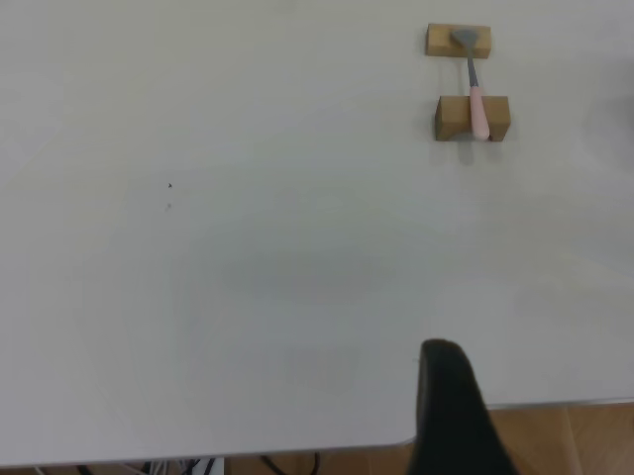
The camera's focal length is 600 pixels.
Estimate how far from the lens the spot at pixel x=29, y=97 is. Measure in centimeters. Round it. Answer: Around 59 centimeters.
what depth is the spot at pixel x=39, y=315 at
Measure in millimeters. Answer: 492 millimeters, roughly.
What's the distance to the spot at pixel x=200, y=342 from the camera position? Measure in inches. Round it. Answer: Estimated at 19 inches.
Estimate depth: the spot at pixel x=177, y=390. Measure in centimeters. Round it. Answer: That's 47 centimeters.
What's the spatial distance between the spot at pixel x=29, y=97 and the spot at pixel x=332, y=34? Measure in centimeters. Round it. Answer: Roughly 30 centimeters.
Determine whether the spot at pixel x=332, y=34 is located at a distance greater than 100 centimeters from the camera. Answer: nope
